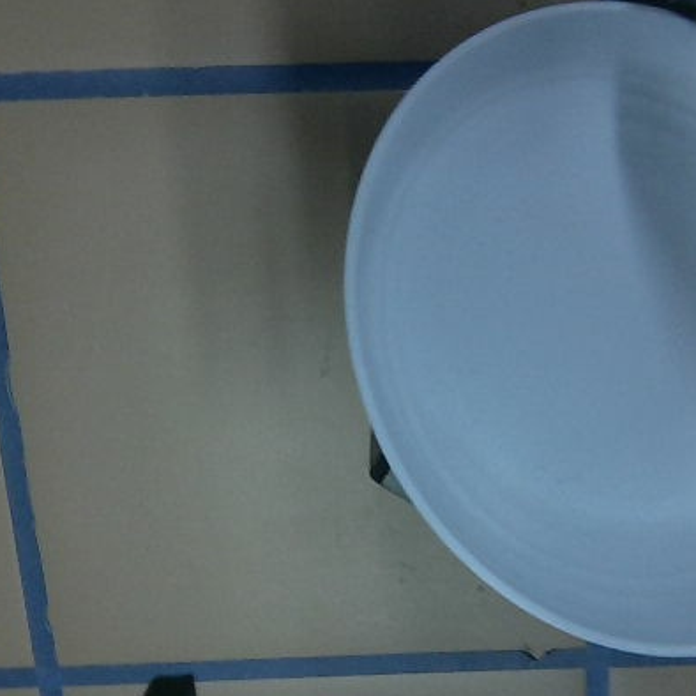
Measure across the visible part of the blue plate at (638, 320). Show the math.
Actual span: about 19.7 cm
Edges: (641, 7), (641, 652)
Span in the image = 652 - 7 = 645 px
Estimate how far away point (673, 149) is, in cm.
27.7
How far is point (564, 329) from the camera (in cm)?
28.8
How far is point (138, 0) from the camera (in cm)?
28.9
